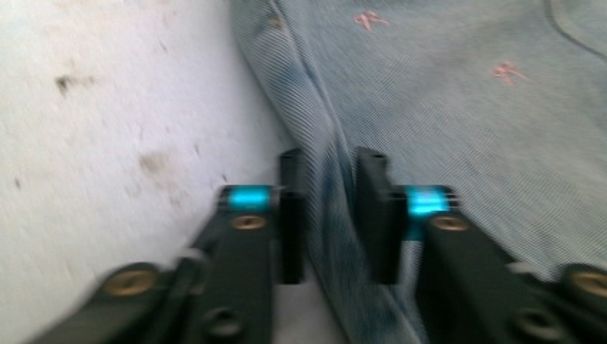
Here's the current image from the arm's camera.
depth difference (the spot at pixel (486, 35) farther than the spot at pixel (37, 27)) (cm) = 5
depth difference (the spot at pixel (175, 211) farther than the spot at pixel (473, 242)) (cm) = 4
depth difference (the spot at pixel (435, 105) farther than the spot at pixel (251, 235)) (cm) = 8
the spot at pixel (444, 295) camera distance (cm) = 6
Distance (the spot at pixel (486, 35), the spot at pixel (435, 105)) (cm) = 7
